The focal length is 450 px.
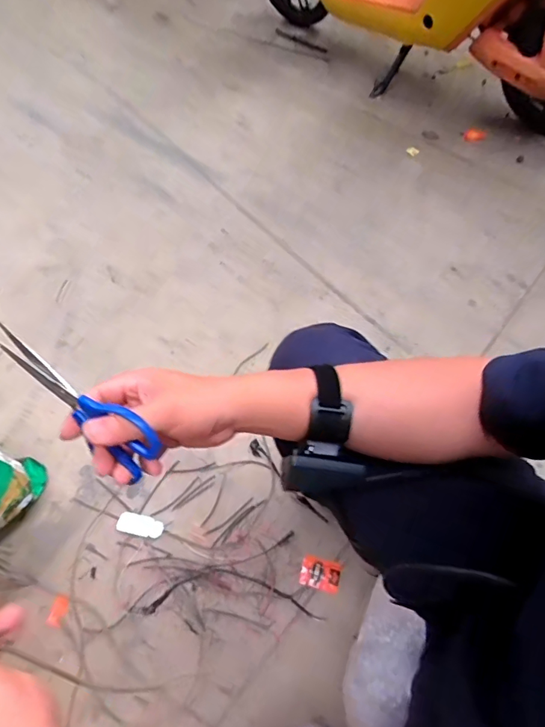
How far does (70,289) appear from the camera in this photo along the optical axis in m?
1.266

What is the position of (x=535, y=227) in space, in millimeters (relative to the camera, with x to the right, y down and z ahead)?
(714, -369, 1234)

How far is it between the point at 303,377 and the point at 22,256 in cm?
124.2

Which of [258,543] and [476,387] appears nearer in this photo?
[476,387]

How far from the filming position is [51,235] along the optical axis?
1.356 metres

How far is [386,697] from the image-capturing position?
0.553 metres

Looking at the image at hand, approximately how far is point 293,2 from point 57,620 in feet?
7.816

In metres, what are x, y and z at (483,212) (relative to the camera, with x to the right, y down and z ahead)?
(0.595, -0.427, 1.280)

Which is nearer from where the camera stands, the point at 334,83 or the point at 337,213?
the point at 337,213

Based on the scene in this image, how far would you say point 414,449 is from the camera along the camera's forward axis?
1.278 feet

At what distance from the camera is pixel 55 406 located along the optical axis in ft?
3.386

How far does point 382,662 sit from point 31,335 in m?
1.100

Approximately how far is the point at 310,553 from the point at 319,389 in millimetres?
577

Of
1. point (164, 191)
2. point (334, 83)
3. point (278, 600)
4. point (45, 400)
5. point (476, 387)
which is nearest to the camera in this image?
point (476, 387)

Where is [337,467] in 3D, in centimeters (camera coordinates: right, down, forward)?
(5.6, 8.9, 39.0)

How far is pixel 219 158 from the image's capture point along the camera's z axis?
56.77 inches

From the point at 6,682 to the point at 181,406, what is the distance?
0.188 metres

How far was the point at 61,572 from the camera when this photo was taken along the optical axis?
87.4 cm

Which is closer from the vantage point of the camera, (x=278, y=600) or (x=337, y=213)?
(x=278, y=600)

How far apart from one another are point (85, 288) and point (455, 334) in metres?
0.979

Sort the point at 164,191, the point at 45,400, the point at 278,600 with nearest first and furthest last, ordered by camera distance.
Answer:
1. the point at 278,600
2. the point at 45,400
3. the point at 164,191

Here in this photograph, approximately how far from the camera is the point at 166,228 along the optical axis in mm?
1367

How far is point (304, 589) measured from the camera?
2.701ft
